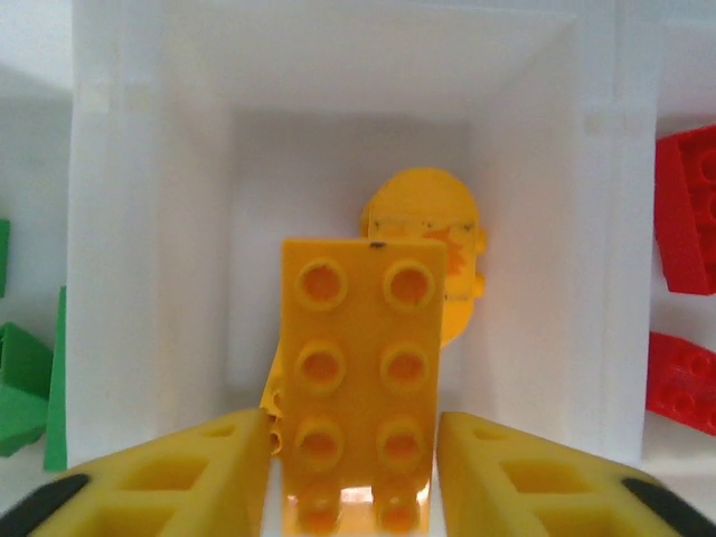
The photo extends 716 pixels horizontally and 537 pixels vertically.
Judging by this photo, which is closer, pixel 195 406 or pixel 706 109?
pixel 195 406

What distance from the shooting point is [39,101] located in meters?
0.17

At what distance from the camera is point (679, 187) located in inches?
6.62

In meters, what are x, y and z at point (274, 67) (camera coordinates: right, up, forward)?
(-0.024, 0.064, 0.136)

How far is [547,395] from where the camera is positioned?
0.12 metres

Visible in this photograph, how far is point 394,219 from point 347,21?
2.45 inches

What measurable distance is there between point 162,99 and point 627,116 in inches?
4.48

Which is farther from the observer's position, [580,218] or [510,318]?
[510,318]

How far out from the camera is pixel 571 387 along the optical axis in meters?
0.11

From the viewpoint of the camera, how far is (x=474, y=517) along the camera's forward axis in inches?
2.67

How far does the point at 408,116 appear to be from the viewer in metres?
0.17

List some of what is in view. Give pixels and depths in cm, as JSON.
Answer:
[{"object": "yellow eight-stud brick", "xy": [358, 382], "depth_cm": 8.5}]

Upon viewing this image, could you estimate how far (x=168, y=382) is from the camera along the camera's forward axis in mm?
109

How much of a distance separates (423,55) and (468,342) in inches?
4.22

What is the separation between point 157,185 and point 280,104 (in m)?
0.08

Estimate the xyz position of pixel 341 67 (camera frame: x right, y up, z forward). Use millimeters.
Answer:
(-3, 63, 135)

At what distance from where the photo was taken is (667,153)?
16.9 centimetres

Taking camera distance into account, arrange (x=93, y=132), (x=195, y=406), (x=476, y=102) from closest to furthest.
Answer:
(x=93, y=132)
(x=195, y=406)
(x=476, y=102)
